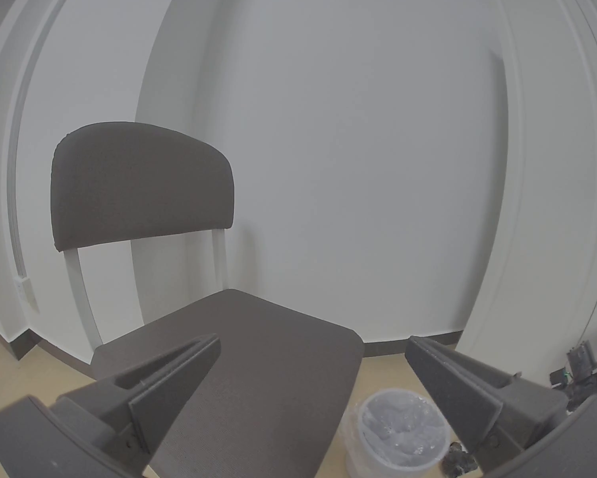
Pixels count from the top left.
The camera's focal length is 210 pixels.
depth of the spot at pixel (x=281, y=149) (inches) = 24.6
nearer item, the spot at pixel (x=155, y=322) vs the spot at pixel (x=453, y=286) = spot at pixel (x=155, y=322)
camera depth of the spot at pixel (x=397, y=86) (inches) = 22.9
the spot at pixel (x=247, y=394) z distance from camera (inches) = 9.1
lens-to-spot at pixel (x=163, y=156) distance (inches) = 12.8
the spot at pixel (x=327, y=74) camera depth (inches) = 22.3
